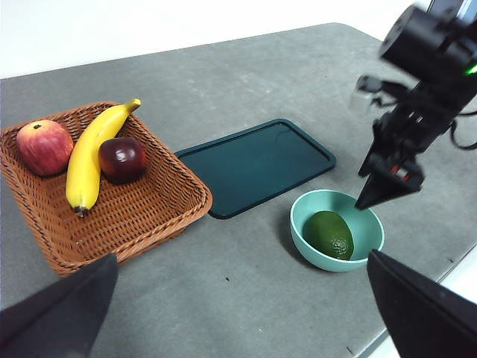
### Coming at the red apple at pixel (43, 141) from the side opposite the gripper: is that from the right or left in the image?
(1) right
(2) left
2

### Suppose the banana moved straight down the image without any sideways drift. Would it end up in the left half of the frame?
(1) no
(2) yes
2

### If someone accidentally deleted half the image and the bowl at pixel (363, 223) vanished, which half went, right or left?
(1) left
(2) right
2

